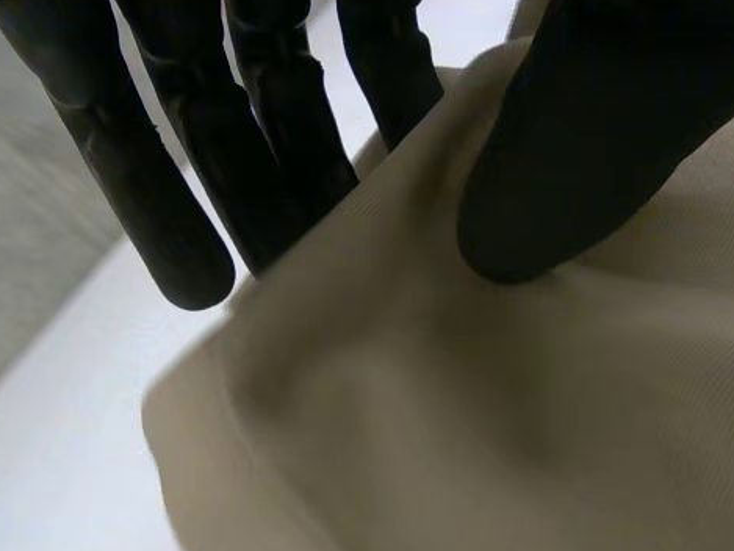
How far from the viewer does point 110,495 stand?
0.373m

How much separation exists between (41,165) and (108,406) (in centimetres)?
24.8

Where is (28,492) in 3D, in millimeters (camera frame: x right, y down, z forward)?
(-228, 146, 402)

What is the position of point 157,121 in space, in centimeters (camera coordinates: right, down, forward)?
(-20.9, -15.4, 61.3)

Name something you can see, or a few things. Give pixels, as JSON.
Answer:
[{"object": "shorts", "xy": [559, 464]}]

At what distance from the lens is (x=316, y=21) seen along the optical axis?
0.726 metres

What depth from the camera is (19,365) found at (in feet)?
1.723

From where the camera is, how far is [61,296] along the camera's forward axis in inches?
22.01

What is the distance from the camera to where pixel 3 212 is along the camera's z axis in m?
0.526

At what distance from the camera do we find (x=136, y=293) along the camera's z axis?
0.512m

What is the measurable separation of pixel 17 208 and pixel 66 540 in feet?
1.003

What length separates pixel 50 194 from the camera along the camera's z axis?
0.550m

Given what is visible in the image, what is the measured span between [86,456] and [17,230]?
0.781 feet

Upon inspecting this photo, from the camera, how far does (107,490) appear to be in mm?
375
